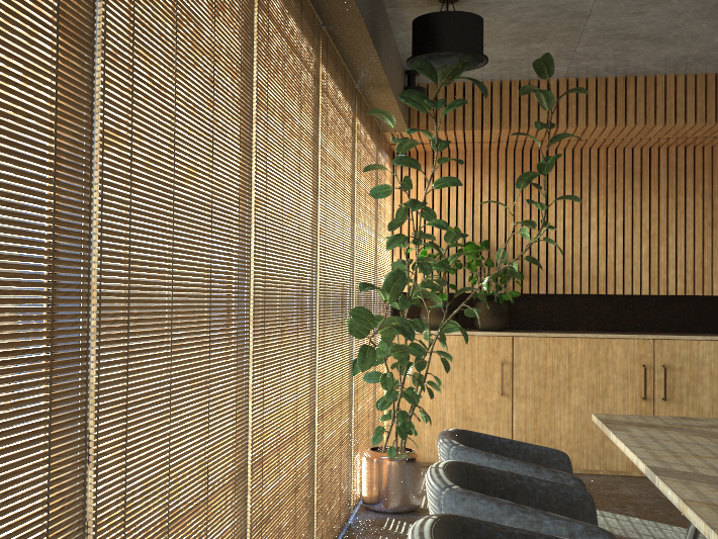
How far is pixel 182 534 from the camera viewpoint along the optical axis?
2661 millimetres

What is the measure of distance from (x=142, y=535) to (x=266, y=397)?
1444 millimetres

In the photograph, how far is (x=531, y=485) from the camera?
11.6 ft

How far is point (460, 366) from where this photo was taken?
8454 millimetres

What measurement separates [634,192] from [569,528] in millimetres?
6505

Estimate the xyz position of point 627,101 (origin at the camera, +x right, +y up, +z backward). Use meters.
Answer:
(2.28, 1.43, -7.83)

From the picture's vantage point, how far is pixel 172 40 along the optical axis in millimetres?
2556

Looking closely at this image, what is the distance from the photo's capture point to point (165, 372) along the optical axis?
98.0 inches

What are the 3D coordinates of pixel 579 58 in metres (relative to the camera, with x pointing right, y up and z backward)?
(1.75, 1.68, -7.27)

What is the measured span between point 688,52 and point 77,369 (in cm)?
635

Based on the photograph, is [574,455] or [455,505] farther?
[574,455]

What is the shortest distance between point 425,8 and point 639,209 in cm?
384

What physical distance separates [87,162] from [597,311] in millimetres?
7749

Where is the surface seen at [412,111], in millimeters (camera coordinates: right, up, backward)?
(469, 1408, -8068)

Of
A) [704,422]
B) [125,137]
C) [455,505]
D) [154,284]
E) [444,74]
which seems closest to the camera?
[125,137]

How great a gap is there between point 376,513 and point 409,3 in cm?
358

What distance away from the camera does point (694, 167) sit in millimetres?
9037

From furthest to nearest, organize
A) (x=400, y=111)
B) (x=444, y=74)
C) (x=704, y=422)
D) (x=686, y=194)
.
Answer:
(x=686, y=194), (x=400, y=111), (x=444, y=74), (x=704, y=422)

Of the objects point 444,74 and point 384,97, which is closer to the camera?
point 444,74

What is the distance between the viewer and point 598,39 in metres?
6.77

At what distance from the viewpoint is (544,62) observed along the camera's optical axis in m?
6.35

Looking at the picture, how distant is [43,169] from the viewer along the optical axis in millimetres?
1775

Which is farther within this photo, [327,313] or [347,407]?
[347,407]
